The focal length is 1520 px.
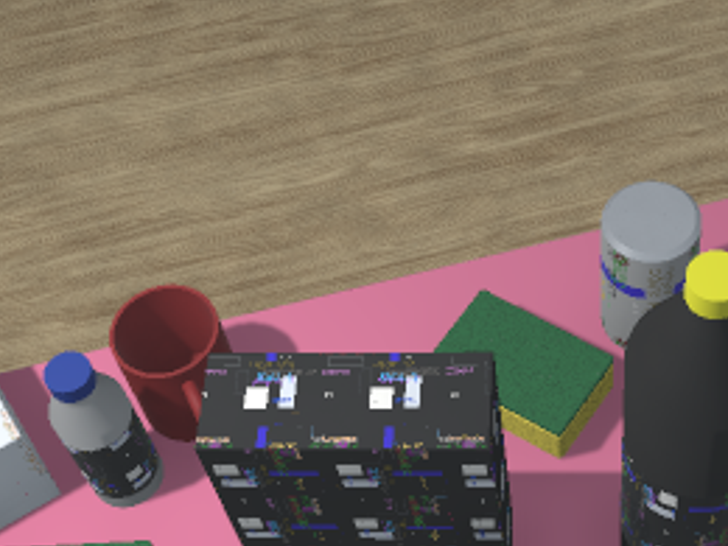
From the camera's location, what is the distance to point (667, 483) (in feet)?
2.73

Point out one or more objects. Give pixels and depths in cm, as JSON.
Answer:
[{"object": "mug", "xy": [166, 343], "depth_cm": 109.8}, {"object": "bottle", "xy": [102, 432], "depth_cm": 97.7}]

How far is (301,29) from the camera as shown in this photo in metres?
2.35

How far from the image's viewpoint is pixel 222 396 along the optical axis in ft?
2.77

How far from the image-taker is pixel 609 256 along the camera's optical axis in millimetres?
997

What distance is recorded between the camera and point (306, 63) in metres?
2.31

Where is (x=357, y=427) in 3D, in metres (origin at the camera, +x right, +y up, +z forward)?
(-0.004, -0.084, 0.823)

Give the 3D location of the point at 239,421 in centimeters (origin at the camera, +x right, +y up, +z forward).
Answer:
(-6.8, -8.1, 83.5)

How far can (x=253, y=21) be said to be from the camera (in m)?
2.37

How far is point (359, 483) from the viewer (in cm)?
84.9

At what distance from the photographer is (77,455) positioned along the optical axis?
999mm
